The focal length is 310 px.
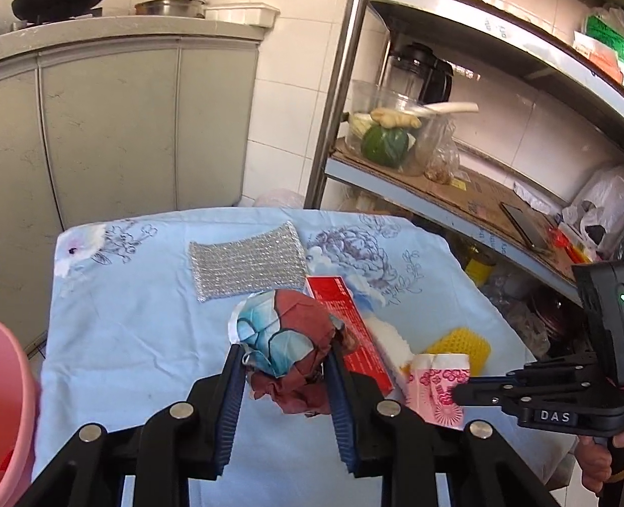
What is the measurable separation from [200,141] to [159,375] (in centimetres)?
87.2

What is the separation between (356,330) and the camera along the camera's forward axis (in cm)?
27.5

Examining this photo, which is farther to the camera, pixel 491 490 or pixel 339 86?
pixel 339 86

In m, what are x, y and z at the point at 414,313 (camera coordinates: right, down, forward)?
(0.121, 0.068, 0.346)

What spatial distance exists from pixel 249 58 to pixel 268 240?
891mm

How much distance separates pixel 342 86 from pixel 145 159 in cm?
55.0

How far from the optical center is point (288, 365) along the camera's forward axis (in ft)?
0.35

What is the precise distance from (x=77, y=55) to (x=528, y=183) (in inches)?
47.69

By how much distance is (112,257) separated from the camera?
0.30 m

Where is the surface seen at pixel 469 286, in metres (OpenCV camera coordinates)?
(0.224, 0.043, 0.399)

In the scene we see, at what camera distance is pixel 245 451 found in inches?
7.30

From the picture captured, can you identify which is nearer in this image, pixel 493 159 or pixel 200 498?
pixel 200 498

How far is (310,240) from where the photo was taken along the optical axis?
0.40 metres

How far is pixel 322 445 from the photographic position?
0.20 meters

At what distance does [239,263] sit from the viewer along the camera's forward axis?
0.33 meters

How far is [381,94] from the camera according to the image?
556 mm

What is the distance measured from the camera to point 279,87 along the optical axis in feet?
3.27

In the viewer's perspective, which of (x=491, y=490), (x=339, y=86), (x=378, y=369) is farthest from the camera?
(x=339, y=86)

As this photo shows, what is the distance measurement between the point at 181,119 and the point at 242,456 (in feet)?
2.88

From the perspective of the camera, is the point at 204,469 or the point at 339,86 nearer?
the point at 204,469

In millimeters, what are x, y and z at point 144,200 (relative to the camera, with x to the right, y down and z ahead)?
(-479, -162, 795)

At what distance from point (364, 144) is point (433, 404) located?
1.700 feet

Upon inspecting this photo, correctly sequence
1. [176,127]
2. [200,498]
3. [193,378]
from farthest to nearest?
[176,127], [193,378], [200,498]
